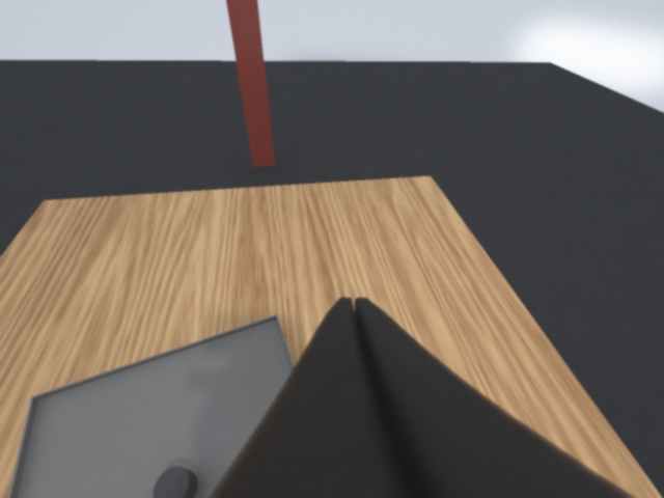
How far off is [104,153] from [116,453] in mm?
2558

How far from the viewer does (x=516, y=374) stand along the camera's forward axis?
0.353m

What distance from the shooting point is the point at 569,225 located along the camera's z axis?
6.095 feet

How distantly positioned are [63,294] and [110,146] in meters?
2.406

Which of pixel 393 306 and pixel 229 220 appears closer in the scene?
pixel 393 306

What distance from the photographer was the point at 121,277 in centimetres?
41.9

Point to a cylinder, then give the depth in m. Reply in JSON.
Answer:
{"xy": [175, 483], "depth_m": 0.245}

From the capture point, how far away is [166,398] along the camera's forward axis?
312 mm

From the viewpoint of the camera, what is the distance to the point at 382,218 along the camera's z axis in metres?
0.536

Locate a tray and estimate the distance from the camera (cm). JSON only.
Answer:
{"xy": [153, 418], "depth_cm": 29.9}

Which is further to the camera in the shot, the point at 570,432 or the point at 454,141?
the point at 454,141

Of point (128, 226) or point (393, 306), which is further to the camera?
point (128, 226)

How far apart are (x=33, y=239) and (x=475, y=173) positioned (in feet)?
7.945

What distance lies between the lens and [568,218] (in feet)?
6.259

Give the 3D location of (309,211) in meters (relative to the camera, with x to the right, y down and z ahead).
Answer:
(-0.041, -0.070, 0.540)

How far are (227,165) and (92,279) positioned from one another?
6.177 feet

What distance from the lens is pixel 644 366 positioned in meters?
1.242

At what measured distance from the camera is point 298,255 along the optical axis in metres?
0.464

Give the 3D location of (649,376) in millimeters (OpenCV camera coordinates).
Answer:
(1323, 529, 1215)
